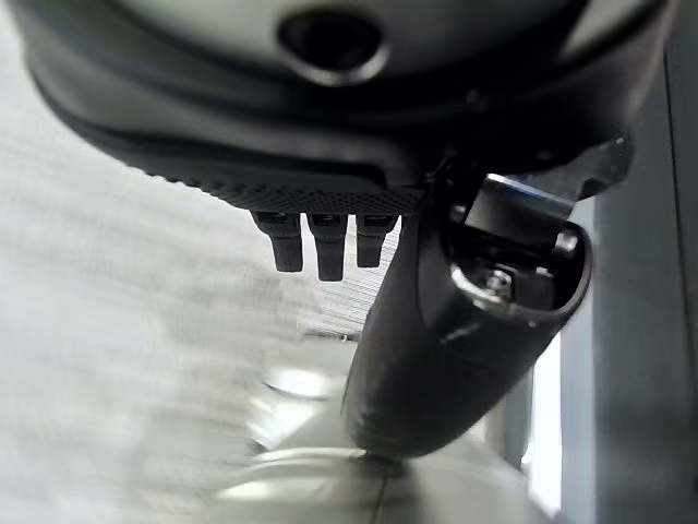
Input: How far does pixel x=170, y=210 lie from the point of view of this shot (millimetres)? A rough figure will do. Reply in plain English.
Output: That's 589 millimeters.
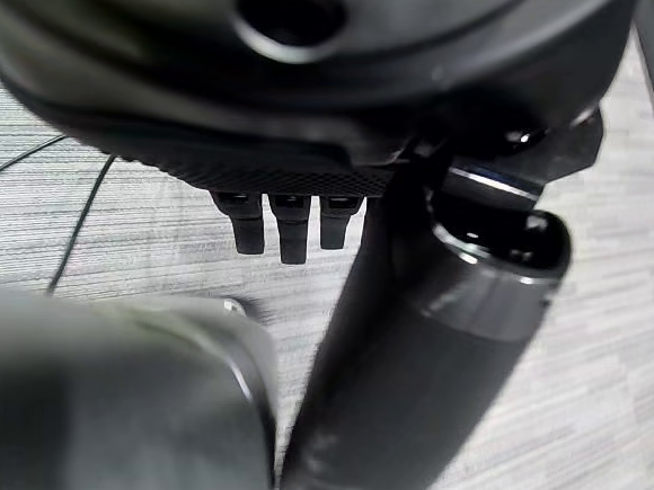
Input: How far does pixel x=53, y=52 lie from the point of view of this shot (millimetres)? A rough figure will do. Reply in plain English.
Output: That's 48 millimeters.
